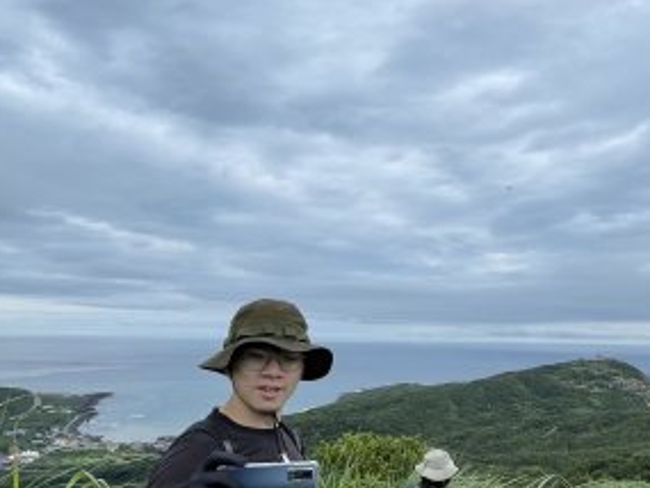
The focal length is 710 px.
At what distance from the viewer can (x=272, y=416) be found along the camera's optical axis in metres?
2.75

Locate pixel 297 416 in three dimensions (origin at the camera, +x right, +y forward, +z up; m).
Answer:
(-1.95, 54.13, -13.27)

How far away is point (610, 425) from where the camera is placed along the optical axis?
61.7 metres

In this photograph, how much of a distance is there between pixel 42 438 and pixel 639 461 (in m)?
24.5

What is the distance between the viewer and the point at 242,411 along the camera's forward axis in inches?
107

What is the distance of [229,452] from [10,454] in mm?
1686

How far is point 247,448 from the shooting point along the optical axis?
2638 mm

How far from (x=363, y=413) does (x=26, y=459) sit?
251 feet

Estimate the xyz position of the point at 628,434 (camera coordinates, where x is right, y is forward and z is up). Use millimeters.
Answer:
(23813, 51931, -15086)

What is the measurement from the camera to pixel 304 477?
2327 mm

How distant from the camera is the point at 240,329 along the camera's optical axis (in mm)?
2687

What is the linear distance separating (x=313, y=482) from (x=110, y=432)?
3.49 metres

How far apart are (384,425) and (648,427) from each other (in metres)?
29.9

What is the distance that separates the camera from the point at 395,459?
8037mm

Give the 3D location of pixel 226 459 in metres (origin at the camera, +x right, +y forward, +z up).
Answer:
(-0.30, 2.25, -0.68)

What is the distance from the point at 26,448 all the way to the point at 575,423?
249 ft

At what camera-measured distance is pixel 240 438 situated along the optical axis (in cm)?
265

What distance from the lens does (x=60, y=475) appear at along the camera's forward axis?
4071mm
